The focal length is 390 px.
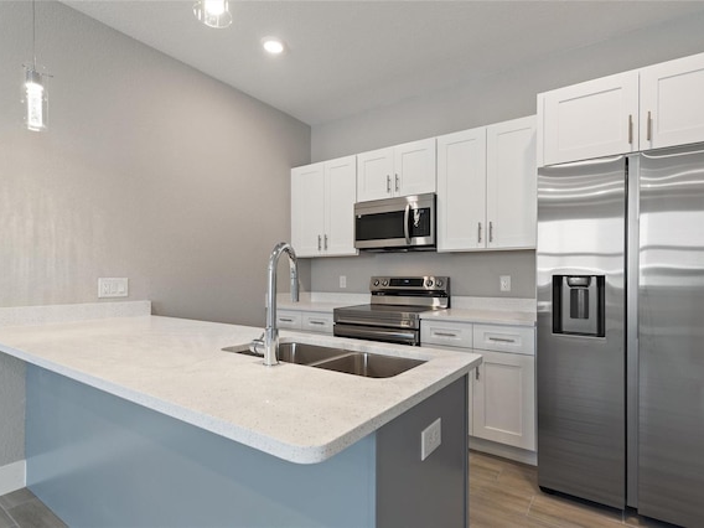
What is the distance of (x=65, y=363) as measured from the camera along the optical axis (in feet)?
4.22

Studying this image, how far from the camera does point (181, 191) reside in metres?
3.01

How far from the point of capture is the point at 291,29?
101 inches

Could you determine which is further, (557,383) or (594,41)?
(594,41)

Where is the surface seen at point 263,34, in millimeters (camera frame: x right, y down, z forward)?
(-586, -1527, 2618)

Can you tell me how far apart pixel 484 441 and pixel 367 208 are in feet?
6.62

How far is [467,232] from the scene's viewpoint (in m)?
2.93

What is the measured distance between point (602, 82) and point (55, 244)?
3.17 m

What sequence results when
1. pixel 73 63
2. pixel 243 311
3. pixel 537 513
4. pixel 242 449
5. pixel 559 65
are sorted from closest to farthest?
pixel 242 449, pixel 537 513, pixel 73 63, pixel 559 65, pixel 243 311

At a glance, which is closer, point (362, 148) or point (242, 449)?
point (242, 449)

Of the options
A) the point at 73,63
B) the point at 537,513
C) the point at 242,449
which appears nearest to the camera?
the point at 242,449

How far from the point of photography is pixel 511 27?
2526 millimetres

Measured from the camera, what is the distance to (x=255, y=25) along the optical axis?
2.52 metres

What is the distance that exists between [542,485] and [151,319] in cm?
251

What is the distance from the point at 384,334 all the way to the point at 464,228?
993mm

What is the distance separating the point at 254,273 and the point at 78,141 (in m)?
1.64

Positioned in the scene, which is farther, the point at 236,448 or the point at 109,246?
the point at 109,246

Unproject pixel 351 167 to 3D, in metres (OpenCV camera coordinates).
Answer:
(0.00, -0.87, 3.56)

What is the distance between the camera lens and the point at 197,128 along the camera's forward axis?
3105 mm

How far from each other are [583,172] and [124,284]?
285cm

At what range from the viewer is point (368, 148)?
3.80 m

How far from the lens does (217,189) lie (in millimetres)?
3278

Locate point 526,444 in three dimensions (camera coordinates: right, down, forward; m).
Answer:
(1.07, 1.11, 2.39)
